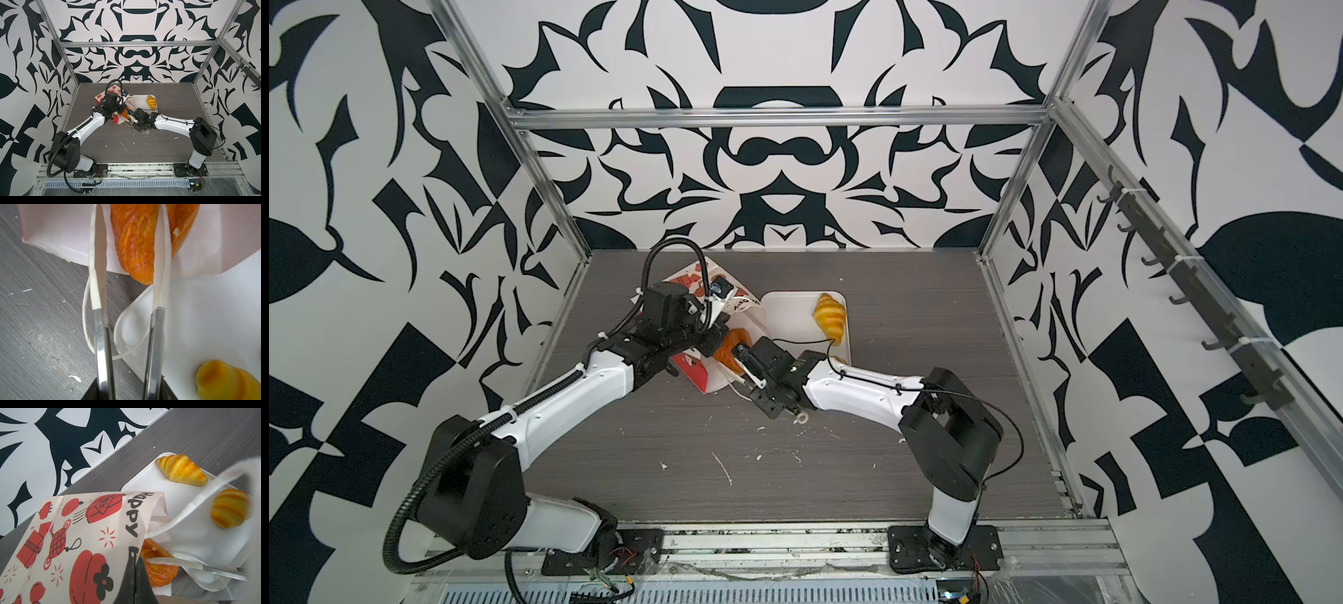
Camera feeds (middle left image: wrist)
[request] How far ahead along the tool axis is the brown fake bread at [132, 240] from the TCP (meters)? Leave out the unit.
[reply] 0.068
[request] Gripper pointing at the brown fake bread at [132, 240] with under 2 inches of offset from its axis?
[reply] no
